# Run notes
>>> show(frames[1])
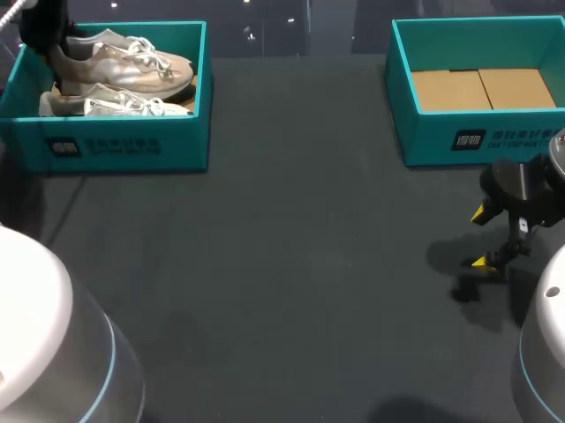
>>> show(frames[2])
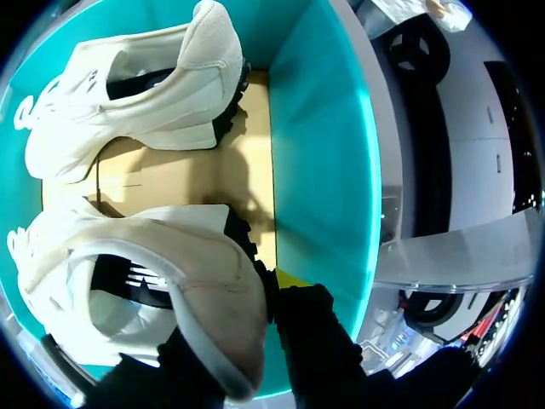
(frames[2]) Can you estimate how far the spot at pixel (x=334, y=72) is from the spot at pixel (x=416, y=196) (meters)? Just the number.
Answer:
0.394
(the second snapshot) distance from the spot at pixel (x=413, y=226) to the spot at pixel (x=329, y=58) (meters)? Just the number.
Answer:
0.413
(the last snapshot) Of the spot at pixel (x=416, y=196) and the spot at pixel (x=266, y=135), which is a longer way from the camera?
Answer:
spot at pixel (x=416, y=196)
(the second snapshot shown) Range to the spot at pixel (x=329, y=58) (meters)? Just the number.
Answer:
0.081
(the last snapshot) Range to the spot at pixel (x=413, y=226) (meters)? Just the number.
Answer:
0.319
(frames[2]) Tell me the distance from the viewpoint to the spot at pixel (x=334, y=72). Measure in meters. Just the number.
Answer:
0.081
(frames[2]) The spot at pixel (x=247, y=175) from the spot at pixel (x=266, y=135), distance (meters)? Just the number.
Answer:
0.051
